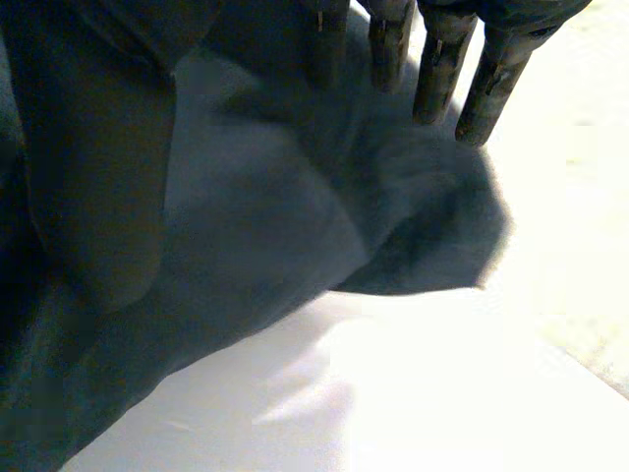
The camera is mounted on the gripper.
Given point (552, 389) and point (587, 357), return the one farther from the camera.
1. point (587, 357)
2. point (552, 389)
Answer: 1
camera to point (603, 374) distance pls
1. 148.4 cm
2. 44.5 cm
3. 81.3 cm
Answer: 2
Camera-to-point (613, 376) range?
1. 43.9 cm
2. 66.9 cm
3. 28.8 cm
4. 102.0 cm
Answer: 1
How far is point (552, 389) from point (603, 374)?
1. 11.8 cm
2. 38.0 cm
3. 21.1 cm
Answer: 1
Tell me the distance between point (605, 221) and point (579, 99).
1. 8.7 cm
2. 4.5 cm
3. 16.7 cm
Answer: 3
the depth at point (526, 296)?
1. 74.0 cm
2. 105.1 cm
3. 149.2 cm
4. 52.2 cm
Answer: 4
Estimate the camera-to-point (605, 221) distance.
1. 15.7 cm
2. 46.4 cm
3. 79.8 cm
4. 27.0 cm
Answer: 2
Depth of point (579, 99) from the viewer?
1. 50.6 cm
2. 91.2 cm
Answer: 1
